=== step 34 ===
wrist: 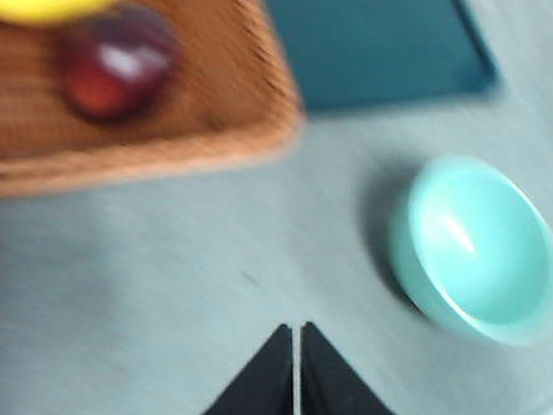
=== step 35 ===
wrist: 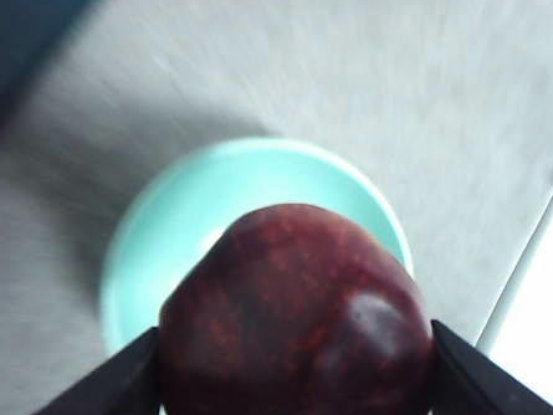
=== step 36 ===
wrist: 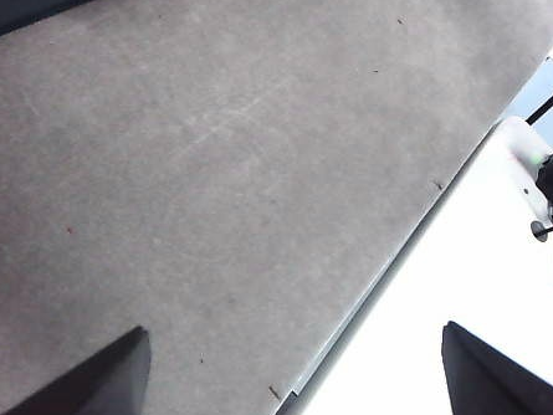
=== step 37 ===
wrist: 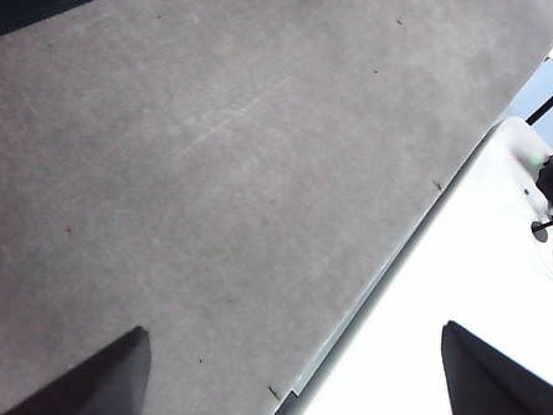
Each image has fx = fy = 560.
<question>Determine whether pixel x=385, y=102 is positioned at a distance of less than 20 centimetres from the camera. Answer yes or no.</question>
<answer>no</answer>
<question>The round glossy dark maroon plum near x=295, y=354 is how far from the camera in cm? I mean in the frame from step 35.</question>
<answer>9.2 centimetres</answer>
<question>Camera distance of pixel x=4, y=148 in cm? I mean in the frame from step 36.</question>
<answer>29.7 centimetres</answer>
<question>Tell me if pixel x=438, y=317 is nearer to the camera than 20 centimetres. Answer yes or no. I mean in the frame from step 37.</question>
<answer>no</answer>
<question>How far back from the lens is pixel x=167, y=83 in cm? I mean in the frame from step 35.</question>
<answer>27.5 centimetres</answer>
